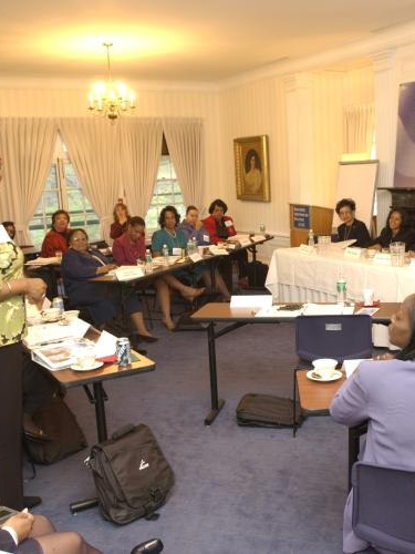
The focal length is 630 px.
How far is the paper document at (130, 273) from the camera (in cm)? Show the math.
Edges: (113, 274), (144, 270)
Physical span ≈ 31.1 cm
Span in the image = √((144 - 113)² + (274 - 270)²) = 31 px
Distance = focal length × physical span / span in the image = 630 × 31.1 / 31 = 632.0 cm
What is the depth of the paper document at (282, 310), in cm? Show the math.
Edges: (252, 310), (303, 310)
Physical span ≈ 35.7 cm
Span in the image = 303 - 252 = 51 px
Distance = focal length × physical span / span in the image = 630 × 35.7 / 51 = 441.0 cm
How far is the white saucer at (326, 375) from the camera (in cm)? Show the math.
Edges: (306, 375), (342, 375)
Physical span ≈ 17.1 cm
Span in the image = 342 - 306 = 36 px
Distance = focal length × physical span / span in the image = 630 × 17.1 / 36 = 299.2 cm
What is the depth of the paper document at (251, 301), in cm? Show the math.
Edges: (229, 301), (273, 301)
Physical span ≈ 31.5 cm
Span in the image = 273 - 229 = 44 px
Distance = focal length × physical span / span in the image = 630 × 31.5 / 44 = 451.0 cm
